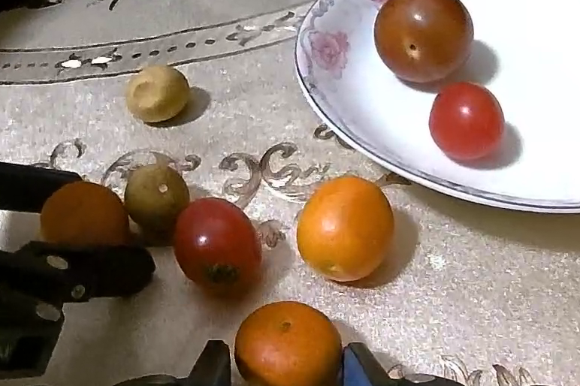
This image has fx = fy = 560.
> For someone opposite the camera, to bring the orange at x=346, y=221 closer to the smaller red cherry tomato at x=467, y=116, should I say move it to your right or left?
left
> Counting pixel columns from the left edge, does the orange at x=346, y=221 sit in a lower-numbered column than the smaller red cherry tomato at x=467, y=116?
yes
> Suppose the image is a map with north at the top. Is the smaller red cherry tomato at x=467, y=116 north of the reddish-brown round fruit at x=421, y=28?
no
